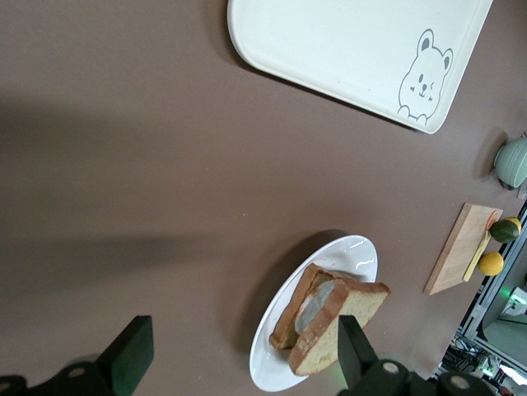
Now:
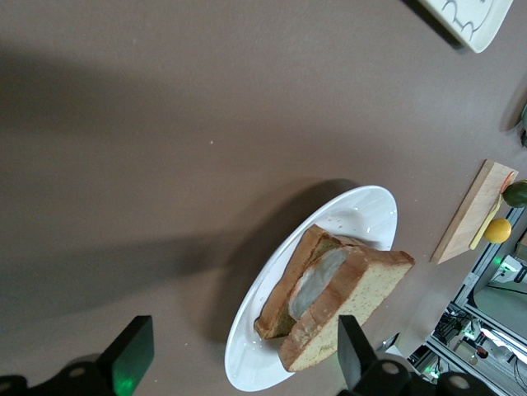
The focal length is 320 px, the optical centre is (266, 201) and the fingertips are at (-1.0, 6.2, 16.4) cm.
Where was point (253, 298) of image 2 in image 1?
[269, 317]
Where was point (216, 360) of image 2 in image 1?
[243, 368]
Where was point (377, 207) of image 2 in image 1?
[360, 249]
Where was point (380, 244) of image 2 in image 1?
[366, 277]
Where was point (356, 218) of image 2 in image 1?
[345, 257]
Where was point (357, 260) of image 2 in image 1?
[341, 288]
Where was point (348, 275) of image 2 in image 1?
[336, 299]
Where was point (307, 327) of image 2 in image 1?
[308, 338]
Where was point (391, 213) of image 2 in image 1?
[372, 253]
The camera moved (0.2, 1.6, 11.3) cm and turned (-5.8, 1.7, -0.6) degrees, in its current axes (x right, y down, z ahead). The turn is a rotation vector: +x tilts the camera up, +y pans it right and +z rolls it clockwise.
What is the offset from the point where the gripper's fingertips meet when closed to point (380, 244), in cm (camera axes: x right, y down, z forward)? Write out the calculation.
In image 1: (366, 277)
Lens distortion: small
With the camera's turn undone = (366, 277) rotated by (5.8, -1.7, 0.6) degrees = (353, 244)
Disparity in x = 353 - 380 = -27 px
Pixels from centre = 353 - 266 = 87 px
Depth = (focal length · move right - pixels from centre · move ahead) / disparity = (320 · 0.2 - 87 · 11.3) / (-27) = (64 - 983.1) / (-27) = -919.1 / (-27) = 34.0 cm
Right of the camera = (x - centre x) · depth / focal length = (380 - 266) · 34.0 / 320 = 12.1 cm
Down from the camera = (y - centre y) · depth / focal length = (244 - 201) · 34.0 / 320 = 4.6 cm
Offset = (right, down, depth) - fingertips = (12.1, 4.6, 34.0) - (-1.0, 6.2, 16.4) = (13.1, -1.6, 17.6) cm
Between the fingers? no
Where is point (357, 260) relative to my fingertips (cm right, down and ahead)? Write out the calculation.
In image 1: (341, 288)
Lens distortion: small
With the camera's turn undone = (341, 288) rotated by (5.8, -1.7, 0.6) degrees = (329, 254)
Disparity in x = 329 - 357 = -28 px
Pixels from centre = 329 - 266 = 63 px
Depth = (focal length · move right - pixels from centre · move ahead) / disparity = (320 · 0.2 - 63 · 11.3) / (-28) = (64 - 711.9) / (-28) = -647.9 / (-28) = 23.1 cm
Right of the camera = (x - centre x) · depth / focal length = (357 - 266) · 23.1 / 320 = 6.6 cm
Down from the camera = (y - centre y) · depth / focal length = (260 - 201) · 23.1 / 320 = 4.3 cm
Offset = (right, down, depth) - fingertips = (6.6, 4.3, 23.1) - (-1.0, 6.2, 16.4) = (7.6, -1.9, 6.7) cm
Between the fingers? no
